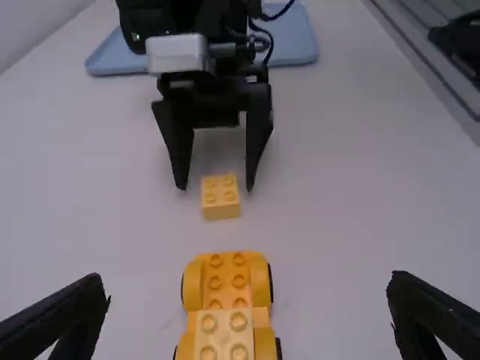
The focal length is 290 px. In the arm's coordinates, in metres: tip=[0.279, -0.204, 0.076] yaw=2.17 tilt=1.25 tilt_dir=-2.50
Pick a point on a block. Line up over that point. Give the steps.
Block: at (220, 198)
Spot straight below the gripper: (267, 355)
Error right in the picture ≈ -0.034 m
Error up in the picture ≈ 0.124 m
Picture right, in the arm's axes = (cos(yaw), sin(yaw)) = (cos(2.17), sin(2.17)) = (-0.564, 0.826)
Picture up, in the arm's axes = (-sin(yaw), cos(yaw)) = (-0.826, -0.564)
Move = error right × picture right + error up × picture up = -0.034 × (-0.564, 0.826) + 0.124 × (-0.826, -0.564) = (-0.083, -0.098) m
Target = tip + move = (0.279, -0.204) + (-0.083, -0.098) = (0.196, -0.302) m
Distance to move = √((-0.083)² + (-0.098)²) = 0.128 m
Lined up before moving (within 0.02 m)? 0.128 ≥ 0.02, so no
